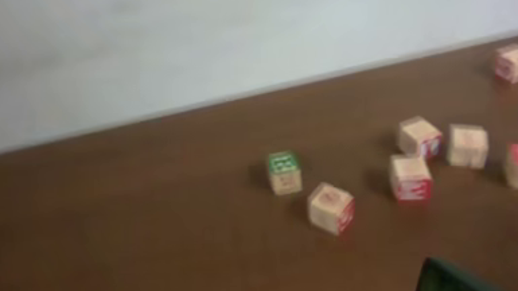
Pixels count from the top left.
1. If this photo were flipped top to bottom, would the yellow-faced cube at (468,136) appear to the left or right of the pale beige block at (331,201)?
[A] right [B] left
[A] right
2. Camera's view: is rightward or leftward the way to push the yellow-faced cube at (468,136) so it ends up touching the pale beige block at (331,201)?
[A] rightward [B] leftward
[B] leftward
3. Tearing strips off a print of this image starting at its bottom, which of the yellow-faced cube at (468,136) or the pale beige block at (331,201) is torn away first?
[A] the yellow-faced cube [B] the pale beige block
[B] the pale beige block
